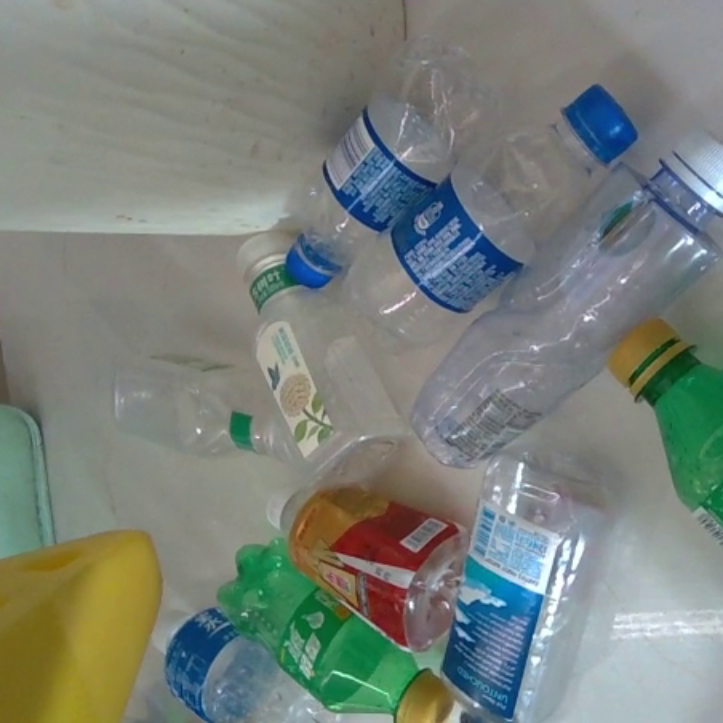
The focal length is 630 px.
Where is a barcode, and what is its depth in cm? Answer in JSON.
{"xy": [421, 538], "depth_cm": 31.6}
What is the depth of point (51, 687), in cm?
7.1
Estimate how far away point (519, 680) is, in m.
0.27
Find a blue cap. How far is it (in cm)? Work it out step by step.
Pixel: (599, 119)
Opposite edges: (579, 97), (624, 151)
Size in the image = √((624 - 579)² + (151 - 97)²) = 70 px
True size ≈ 2.9 cm
Depth = focal length · true size / size in the image = 630 · 2.9 / 70 = 26.1 cm
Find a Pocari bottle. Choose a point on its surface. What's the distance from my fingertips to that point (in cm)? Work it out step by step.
Where the fingertips would meet: pixel (456, 564), depth ≈ 9.4 cm
Pocari bottle: pixel (474, 231), depth ≈ 27.3 cm
Ahead = object depth - fingertip depth = 27.3 - 9.4 = 17.9 cm
Right of the fingertips ≈ 1.0 cm
Down from the fingertips ≈ -8.0 cm
Distance = √(ahead² + right² + down²) = √(17.9² + 1.0² + (-8.0)²) = 19.6 cm
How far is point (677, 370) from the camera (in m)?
0.24
